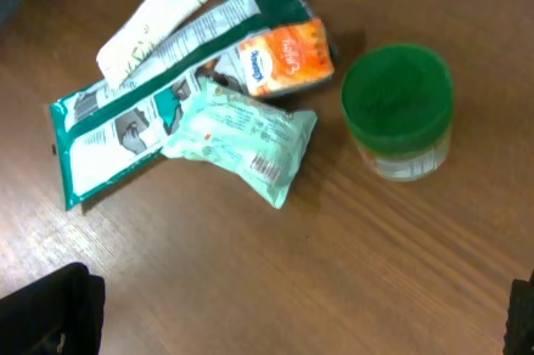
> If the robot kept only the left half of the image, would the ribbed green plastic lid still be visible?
no
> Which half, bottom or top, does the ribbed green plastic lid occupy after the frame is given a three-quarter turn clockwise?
top
